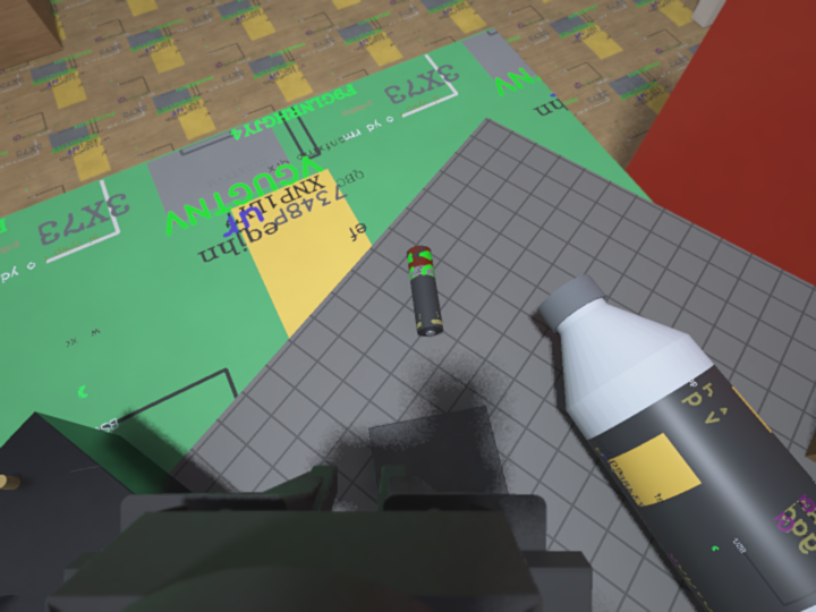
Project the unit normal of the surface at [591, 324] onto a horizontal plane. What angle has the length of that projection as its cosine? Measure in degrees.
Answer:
52°
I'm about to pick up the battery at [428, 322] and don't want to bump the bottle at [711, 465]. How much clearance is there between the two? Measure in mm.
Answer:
49mm
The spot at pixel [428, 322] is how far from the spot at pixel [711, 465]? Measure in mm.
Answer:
134mm
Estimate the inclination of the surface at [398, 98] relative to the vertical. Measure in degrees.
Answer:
90°
